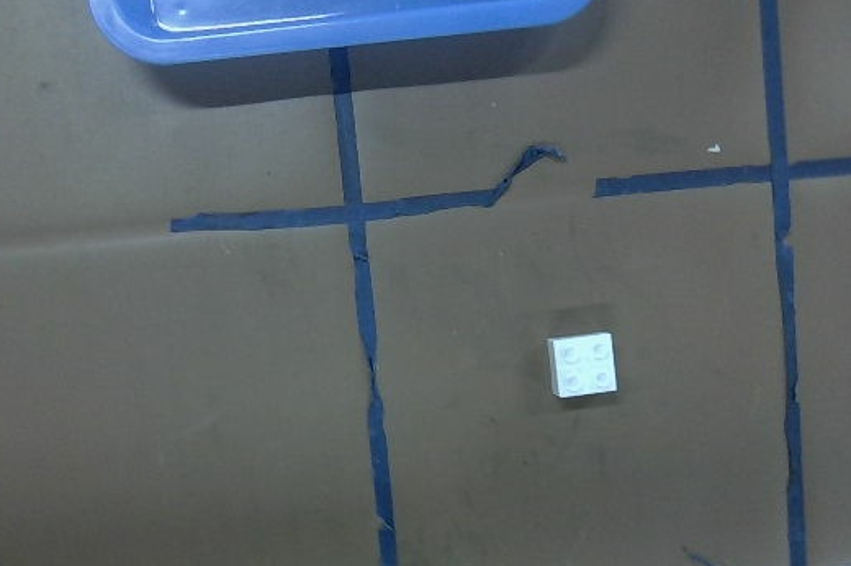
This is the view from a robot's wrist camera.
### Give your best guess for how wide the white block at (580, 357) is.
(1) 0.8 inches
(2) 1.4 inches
2

